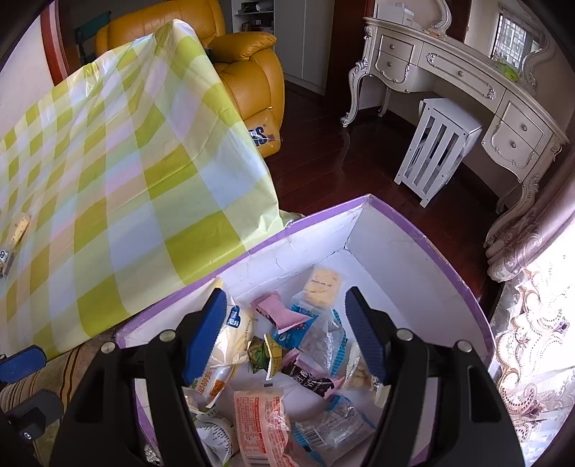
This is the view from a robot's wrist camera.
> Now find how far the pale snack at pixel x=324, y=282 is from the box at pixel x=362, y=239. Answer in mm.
Best guess: 75 mm.
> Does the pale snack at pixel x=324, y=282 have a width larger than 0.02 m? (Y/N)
Y
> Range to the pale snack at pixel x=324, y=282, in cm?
Depth: 26.1 cm.
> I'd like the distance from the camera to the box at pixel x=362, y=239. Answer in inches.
Roughly 10.8 in.
